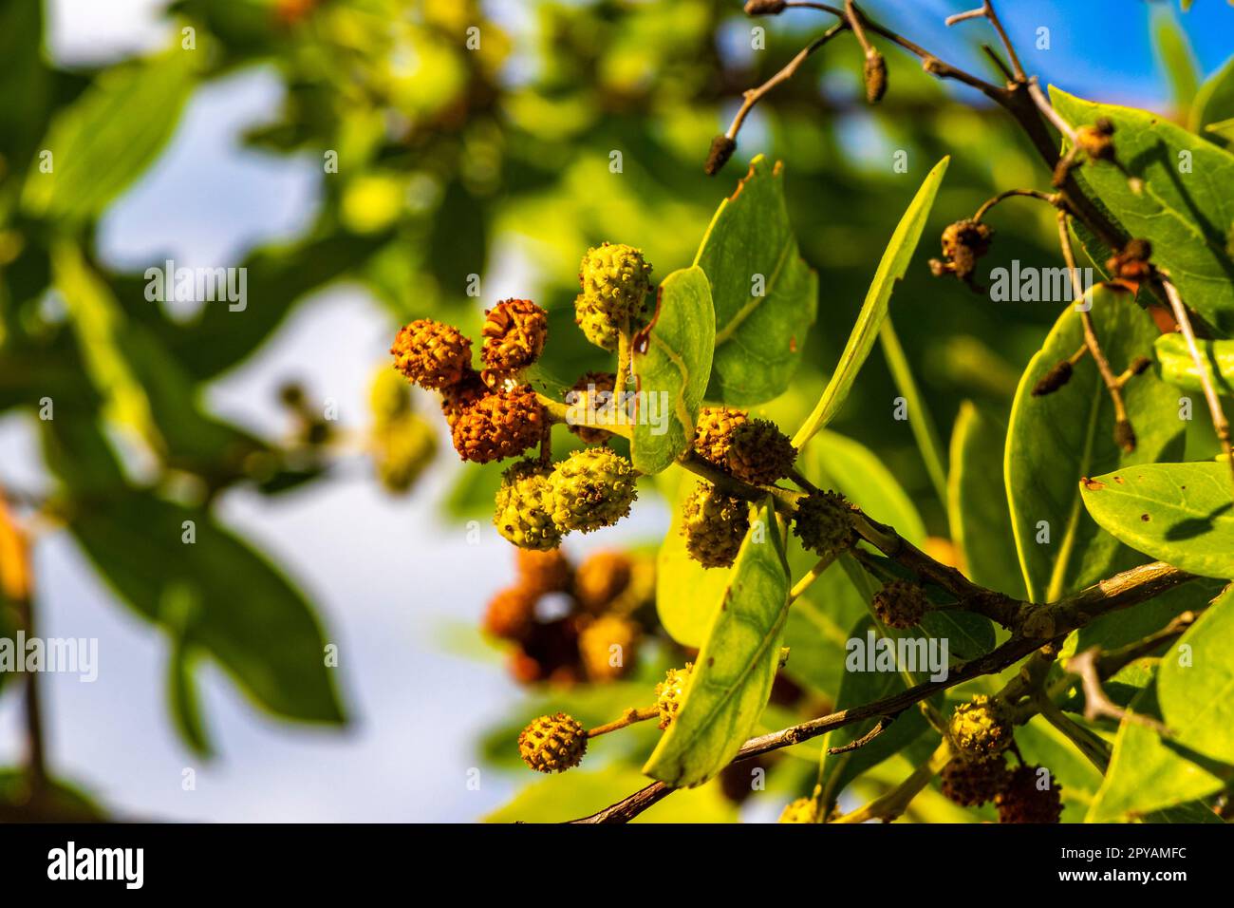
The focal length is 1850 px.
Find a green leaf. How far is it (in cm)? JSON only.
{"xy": [1081, 447], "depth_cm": 27.4}
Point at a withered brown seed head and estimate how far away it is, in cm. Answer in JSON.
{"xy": [498, 426], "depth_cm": 23.0}
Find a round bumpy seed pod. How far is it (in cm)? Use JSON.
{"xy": [526, 508], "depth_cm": 23.0}
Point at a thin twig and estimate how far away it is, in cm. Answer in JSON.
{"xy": [1094, 345], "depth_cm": 23.3}
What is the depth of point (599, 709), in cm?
36.4
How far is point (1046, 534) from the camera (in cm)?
27.1
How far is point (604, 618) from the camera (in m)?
0.344
